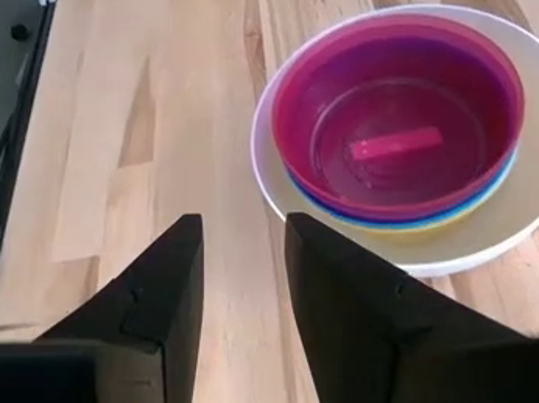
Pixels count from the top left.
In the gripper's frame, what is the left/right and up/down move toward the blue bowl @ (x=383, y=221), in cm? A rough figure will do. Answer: right by 7, down by 6
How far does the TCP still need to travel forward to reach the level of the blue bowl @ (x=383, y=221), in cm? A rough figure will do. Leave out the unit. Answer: 11
